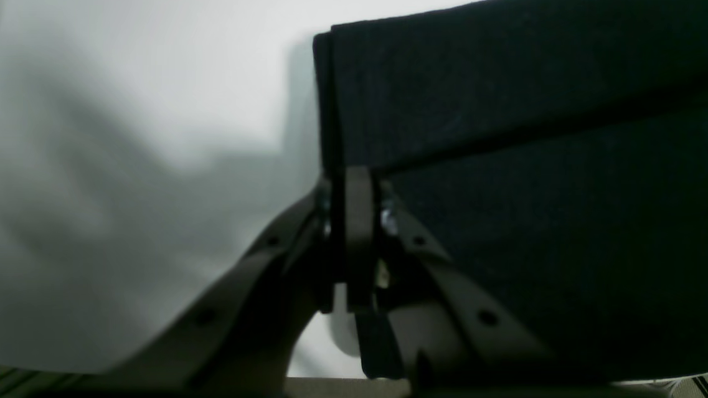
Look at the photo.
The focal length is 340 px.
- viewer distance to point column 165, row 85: 20.6 cm.
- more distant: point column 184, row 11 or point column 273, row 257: Point column 184, row 11.
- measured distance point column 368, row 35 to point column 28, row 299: 34.6 cm.
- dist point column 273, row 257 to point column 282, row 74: 13.6 cm.
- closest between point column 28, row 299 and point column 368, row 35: Point column 368, row 35.
